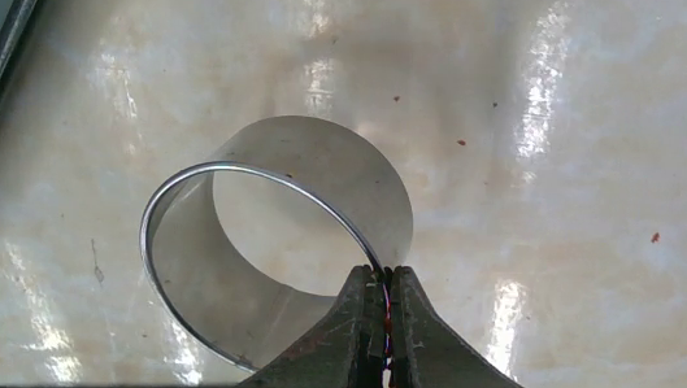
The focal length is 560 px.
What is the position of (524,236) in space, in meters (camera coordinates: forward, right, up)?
(0.198, 0.066, -0.016)

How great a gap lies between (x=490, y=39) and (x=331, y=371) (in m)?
0.12

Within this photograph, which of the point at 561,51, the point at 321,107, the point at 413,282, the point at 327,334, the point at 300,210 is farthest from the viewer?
the point at 300,210

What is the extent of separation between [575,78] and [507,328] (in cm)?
10.5

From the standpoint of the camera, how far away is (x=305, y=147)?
146 mm

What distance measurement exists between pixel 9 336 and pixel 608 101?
0.940 feet

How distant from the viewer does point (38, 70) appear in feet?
0.67

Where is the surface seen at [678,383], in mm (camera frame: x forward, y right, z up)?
(216, 138, -78)

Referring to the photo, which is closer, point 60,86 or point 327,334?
point 327,334

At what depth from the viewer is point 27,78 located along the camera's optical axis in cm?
20.8

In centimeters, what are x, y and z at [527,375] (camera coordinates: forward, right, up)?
(23.1, 7.9, -7.8)

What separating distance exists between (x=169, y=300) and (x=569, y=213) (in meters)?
0.13

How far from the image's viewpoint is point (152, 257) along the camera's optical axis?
0.17 m

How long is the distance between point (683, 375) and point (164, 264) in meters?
0.20

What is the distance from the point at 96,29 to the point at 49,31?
1.7cm

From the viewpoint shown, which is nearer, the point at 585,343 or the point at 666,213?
the point at 666,213

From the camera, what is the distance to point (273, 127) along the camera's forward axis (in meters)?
0.16

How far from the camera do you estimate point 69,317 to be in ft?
0.88

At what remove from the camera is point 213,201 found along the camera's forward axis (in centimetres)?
21.8

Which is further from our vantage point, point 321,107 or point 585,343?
point 585,343

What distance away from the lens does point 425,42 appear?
6.74 inches

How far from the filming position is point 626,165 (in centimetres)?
17.6

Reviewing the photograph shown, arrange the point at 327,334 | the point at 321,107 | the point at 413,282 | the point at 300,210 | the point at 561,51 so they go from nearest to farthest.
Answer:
the point at 327,334 < the point at 413,282 < the point at 561,51 < the point at 321,107 < the point at 300,210
